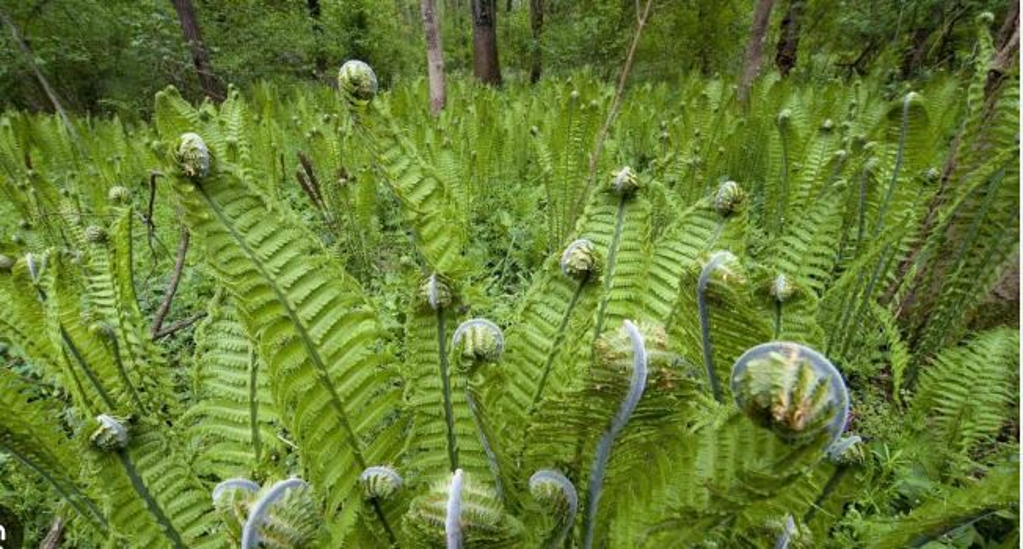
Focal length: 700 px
[request] I want to know how far the dry stick on ground seen at (171, 284) is from the fern stem seen at (297, 330).
[reply] roughly 84 centimeters
[request] Across, is the dry stick on ground seen at (171, 284) bigger than 3 centimeters?
[reply] no
[request] the depth at the fern stem seen at (297, 330)?
[reply] roughly 88 centimeters
